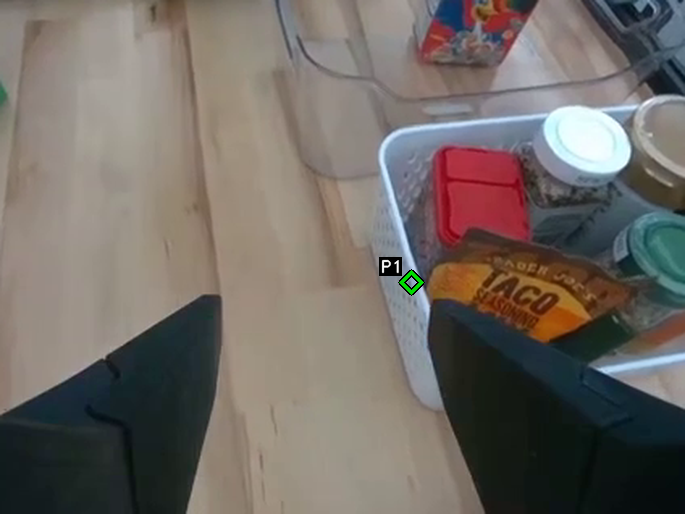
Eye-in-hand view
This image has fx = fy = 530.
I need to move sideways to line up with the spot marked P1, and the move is 5.2 cm to the right.
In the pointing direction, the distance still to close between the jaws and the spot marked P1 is 14.1 cm.
